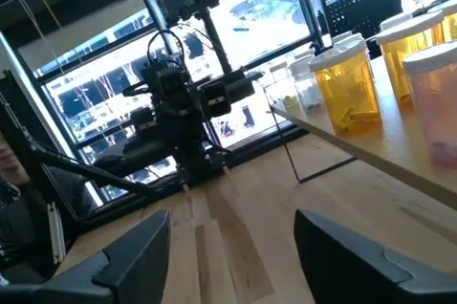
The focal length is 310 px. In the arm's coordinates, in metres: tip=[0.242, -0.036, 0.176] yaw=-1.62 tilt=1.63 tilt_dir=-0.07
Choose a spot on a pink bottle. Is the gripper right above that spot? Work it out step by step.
Pink bottle: pixel (434, 66)
Going straight down, the gripper lands: below the image
Gap right in the image ~ 0.113 m
Gap up in the image ~ 0.060 m
Image right, in the arm's axes = (cos(yaw), sin(yaw)) = (cos(-1.62), sin(-1.62)) = (-0.049, -0.999)
Image up, in the arm's axes = (-sin(yaw), cos(yaw)) = (0.999, -0.049)
Move = gap right * image right + gap up * image up = 0.113 * (-0.049, -0.999) + 0.060 * (0.999, -0.049) = (0.054, -0.116) m
New position = tip + move = (0.242, -0.036) + (0.054, -0.116) = (0.296, -0.152) m
Length of the move = sqrt(0.054**2 + (-0.116)**2) = 0.128 m
Lined up (within 0.02 m)? 0.128 >= 0.02, so no
